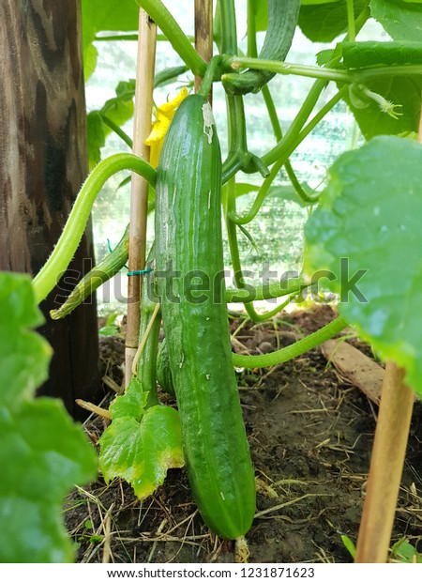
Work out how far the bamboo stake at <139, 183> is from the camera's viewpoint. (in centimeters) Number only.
54.3
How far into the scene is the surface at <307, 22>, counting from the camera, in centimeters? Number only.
70.8
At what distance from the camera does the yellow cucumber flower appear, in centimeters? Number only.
55.4
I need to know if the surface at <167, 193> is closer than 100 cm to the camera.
Yep.
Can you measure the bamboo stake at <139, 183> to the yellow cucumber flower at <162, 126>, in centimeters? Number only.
4.7
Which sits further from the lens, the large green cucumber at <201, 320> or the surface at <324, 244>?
large green cucumber at <201, 320>
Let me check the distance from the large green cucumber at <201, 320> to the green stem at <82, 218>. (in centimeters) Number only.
10.6
